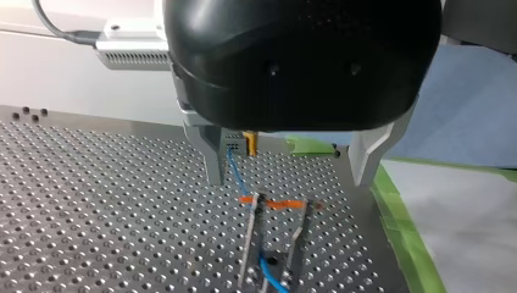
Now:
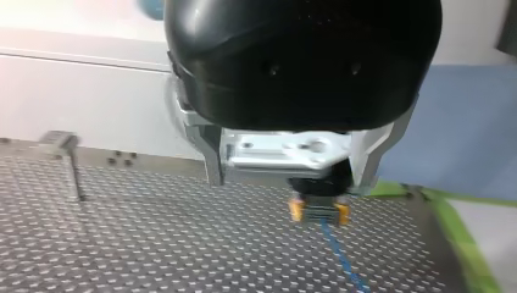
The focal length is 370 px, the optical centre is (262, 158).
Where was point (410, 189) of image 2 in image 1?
[339, 148]
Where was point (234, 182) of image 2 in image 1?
[153, 138]
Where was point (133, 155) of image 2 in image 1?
[44, 111]
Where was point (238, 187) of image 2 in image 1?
[156, 142]
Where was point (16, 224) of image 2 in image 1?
out of view
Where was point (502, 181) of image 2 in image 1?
[432, 144]
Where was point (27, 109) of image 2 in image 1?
out of view
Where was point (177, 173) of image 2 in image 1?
[89, 129]
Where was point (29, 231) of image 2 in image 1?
out of view
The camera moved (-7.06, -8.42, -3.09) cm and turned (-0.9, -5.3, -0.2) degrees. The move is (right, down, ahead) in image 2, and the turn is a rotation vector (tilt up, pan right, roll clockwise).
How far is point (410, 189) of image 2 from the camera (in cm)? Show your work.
In image 1: (339, 148)
Lens distortion: small
Without the rotation = (339, 148) rotated by (0.9, 5.3, 0.2) degrees = (376, 142)
Disparity in y = 142 − 189 = -47 px
Pixels from centre = 142 − 158 = -16 px
Depth = (focal length × move down − pixels from centre × move ahead) ÷ disparity = (370 × (-8.42) − (-16) × (-3.09)) ÷ (-47) = (-3115.4 − 49.44) ÷ (-47) = -3164.84 ÷ (-47) = 67.3 cm
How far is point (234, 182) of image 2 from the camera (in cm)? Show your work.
In image 1: (153, 138)
Lens distortion: small
Without the rotation = (153, 138) rotated by (0.9, 5.3, 0.2) degrees = (189, 132)
Disparity in y = 132 − 182 = -50 px
Pixels from centre = 132 − 158 = -26 px
Depth = (focal length × move down − pixels from centre × move ahead) ÷ disparity = (370 × (-8.42) − (-26) × (-3.09)) ÷ (-50) = (-3115.4 − 80.34) ÷ (-50) = -3195.74 ÷ (-50) = 63.9 cm
